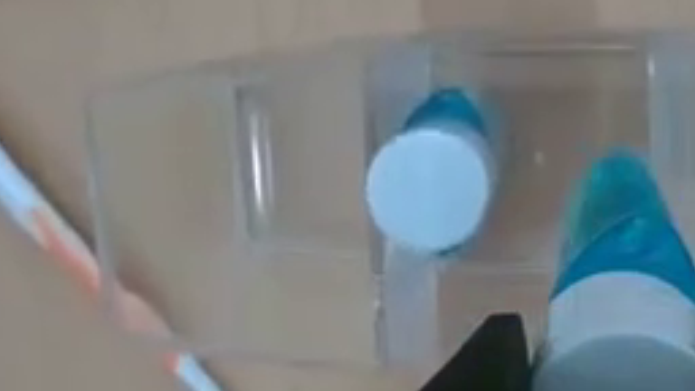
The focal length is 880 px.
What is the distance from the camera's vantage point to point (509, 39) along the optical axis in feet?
0.800

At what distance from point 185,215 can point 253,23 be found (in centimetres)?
5.9

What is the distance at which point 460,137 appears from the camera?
0.160 metres

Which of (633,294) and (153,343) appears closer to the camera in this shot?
(633,294)

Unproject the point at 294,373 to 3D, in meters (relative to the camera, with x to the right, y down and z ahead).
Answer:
(-0.015, 0.053, 0.273)

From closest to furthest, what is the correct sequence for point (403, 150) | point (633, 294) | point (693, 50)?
1. point (633, 294)
2. point (403, 150)
3. point (693, 50)

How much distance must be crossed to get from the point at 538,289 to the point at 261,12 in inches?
4.37

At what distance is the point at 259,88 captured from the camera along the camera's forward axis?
0.261 meters

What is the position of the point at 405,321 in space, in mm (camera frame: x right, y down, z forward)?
(18, 37, 264)

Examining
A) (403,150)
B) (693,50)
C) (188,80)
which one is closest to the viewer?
(403,150)

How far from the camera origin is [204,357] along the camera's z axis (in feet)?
0.914

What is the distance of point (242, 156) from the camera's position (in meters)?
0.266

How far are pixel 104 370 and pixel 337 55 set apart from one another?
11.9cm

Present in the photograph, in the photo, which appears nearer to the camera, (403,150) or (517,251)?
(403,150)

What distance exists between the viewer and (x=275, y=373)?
27.5cm

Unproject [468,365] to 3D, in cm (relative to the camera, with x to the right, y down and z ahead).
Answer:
(1.2, 1.7, 8.7)

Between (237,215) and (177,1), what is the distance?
6.2 cm

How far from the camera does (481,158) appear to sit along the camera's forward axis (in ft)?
0.521

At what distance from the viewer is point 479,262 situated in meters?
0.256

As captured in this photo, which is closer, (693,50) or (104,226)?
(693,50)

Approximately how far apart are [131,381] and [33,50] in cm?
10.0

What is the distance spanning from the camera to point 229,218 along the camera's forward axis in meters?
0.270

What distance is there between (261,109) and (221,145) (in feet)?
0.052
